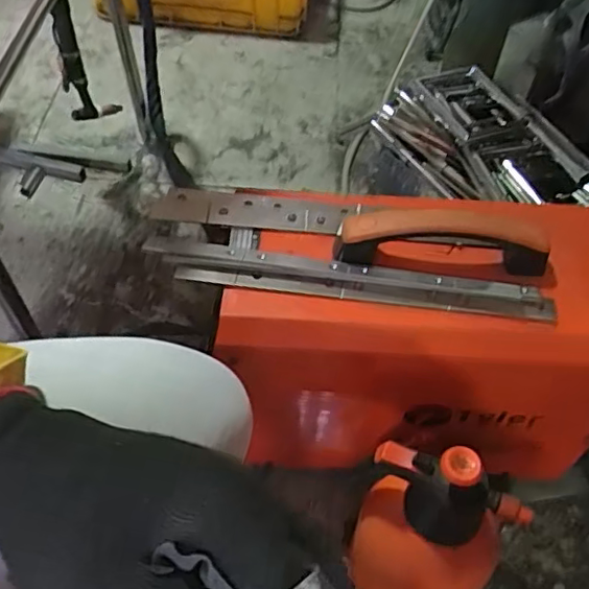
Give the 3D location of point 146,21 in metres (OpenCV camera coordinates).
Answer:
(-0.286, -0.529, 1.218)

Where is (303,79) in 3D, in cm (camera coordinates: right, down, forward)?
(2.0, -48.1, 140.7)

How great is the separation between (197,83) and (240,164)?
30.4 centimetres

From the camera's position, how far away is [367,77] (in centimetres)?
141.9

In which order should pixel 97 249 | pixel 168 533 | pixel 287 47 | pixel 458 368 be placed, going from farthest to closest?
pixel 287 47
pixel 97 249
pixel 458 368
pixel 168 533

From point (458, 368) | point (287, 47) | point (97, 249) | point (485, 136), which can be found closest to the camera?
point (458, 368)

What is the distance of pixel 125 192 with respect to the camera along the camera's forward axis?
3.917 ft

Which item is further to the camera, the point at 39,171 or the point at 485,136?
the point at 39,171

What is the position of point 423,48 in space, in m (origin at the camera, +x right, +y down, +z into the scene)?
(0.319, -0.608, 1.552)

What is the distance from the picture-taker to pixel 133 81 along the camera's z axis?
1222mm

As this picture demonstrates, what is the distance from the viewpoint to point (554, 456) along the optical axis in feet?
2.480

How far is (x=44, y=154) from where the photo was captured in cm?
125.5

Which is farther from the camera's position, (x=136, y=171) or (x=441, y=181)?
(x=136, y=171)

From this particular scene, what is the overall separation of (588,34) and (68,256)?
2.778 feet

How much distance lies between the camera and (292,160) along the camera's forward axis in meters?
1.306

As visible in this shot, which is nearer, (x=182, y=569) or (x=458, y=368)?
(x=182, y=569)

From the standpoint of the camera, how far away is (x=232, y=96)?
140.3 centimetres

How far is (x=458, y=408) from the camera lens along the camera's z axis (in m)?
0.659

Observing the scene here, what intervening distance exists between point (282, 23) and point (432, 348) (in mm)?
1218

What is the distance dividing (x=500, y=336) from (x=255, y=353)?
231 millimetres

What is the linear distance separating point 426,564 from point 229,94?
1.121m

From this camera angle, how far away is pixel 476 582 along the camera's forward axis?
59.5cm

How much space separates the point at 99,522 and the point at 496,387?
48.7 cm
